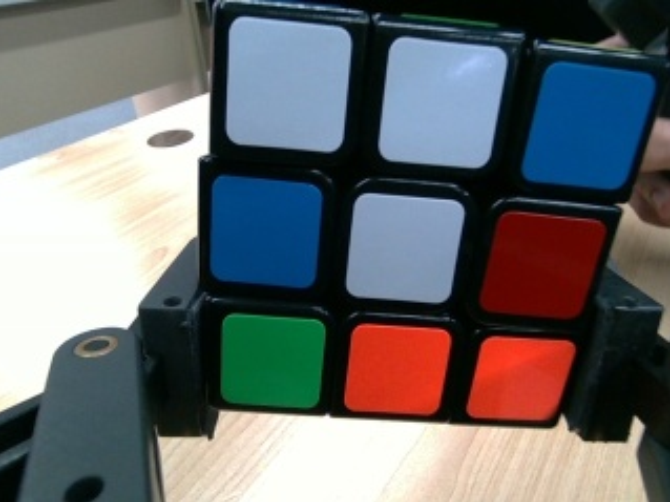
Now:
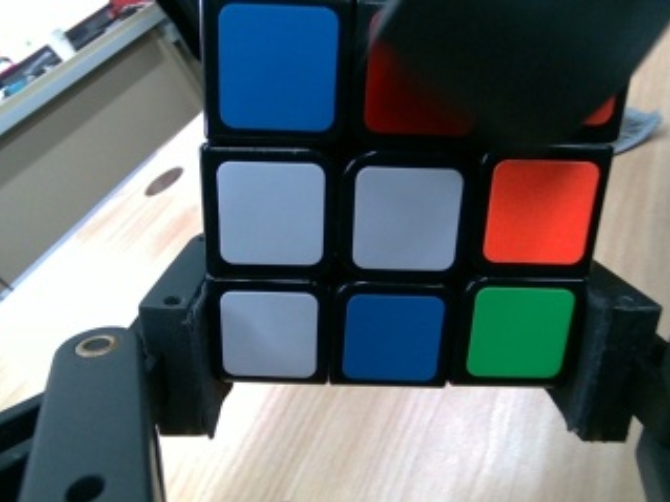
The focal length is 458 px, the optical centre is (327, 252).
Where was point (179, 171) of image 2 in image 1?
[187, 134]
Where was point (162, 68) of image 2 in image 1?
[177, 20]
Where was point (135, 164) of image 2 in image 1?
[109, 99]
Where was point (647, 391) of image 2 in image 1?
on the gripper
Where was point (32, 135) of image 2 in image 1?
[14, 24]
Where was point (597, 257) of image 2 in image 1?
hidden
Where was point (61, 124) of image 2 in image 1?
[50, 28]
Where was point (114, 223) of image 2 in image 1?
[104, 158]
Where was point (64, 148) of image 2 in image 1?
[42, 51]
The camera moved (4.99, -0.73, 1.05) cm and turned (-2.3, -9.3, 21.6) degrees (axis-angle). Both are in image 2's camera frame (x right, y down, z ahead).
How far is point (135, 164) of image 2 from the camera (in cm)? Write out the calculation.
In image 1: (109, 99)
Lens distortion: small
Without the rotation = (109, 99) rotated by (2.3, 9.3, -21.6) degrees = (150, 163)
Shift in x = 150 - 135 = 15 px
Pixels from centre = 150 - 327 = -177 px
Depth = (focal length · move right - pixels from centre · move ahead) / shift = (458 · 4.99 - (-177) · 1.05) / 15 = (2285.42 - (-185.85)) / 15 = 2471.27 / 15 = 164.8 cm
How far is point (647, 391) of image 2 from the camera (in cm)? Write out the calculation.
In image 1: it moves with the camera, so can't triangulate
Depth by eye ≈ 7.3 cm
